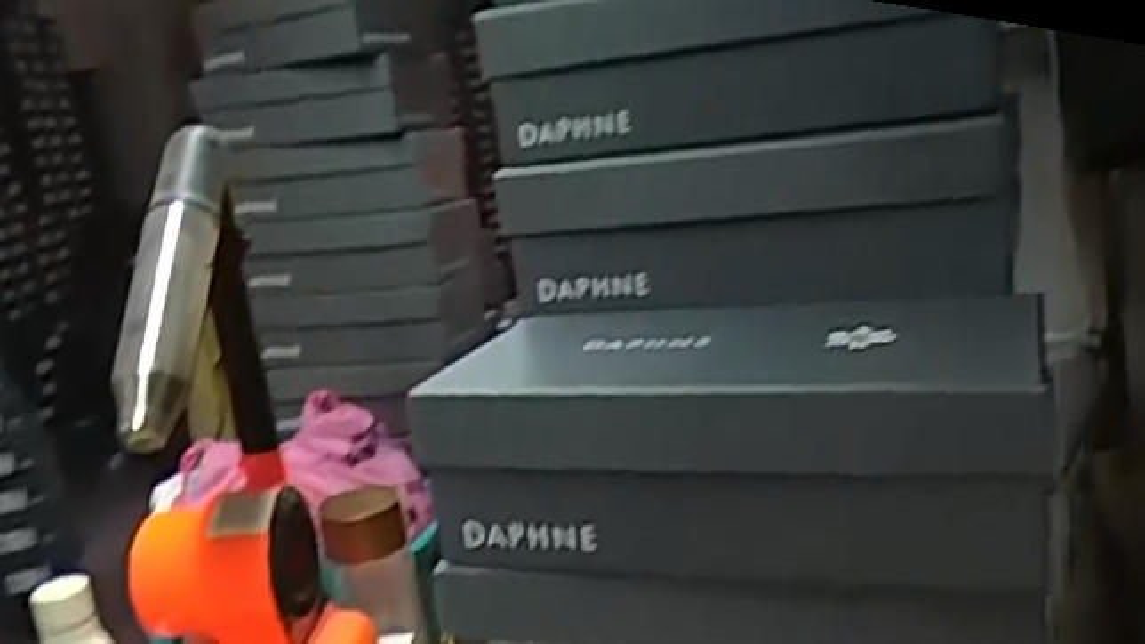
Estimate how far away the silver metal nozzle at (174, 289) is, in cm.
83.0
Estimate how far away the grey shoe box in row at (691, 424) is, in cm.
59.5
